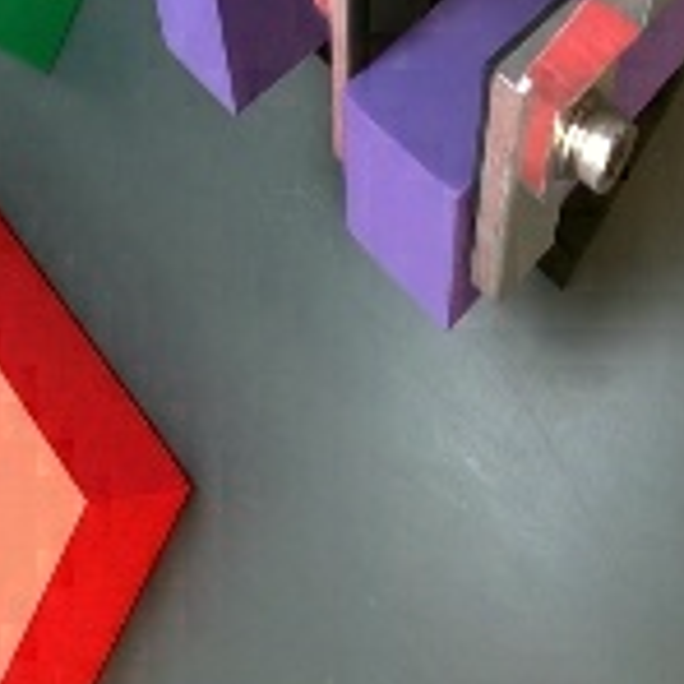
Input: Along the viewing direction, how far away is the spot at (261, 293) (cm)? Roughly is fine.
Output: 26
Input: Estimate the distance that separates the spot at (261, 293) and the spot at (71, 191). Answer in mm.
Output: 98
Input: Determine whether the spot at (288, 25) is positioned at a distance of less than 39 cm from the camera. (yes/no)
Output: yes
